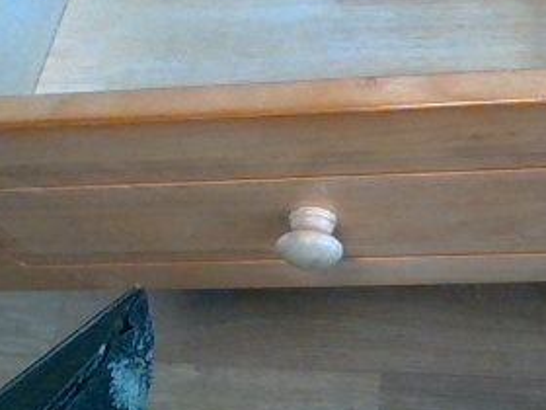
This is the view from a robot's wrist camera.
[request] will need to grip the small round knob, how wide is it
Tell me briefly.
[reply] Maybe 0.9 inches.
[request] How far does the drawer lie from the point of view of this shot? Tell me briefly.
[reply] 10.4 inches from the camera.
[request] What's the as-the-crow-flies distance from the drawer at (353,147) to the small round knob at (309,235)? Tell me briefly.
[reply] Looks like 2.1 inches.
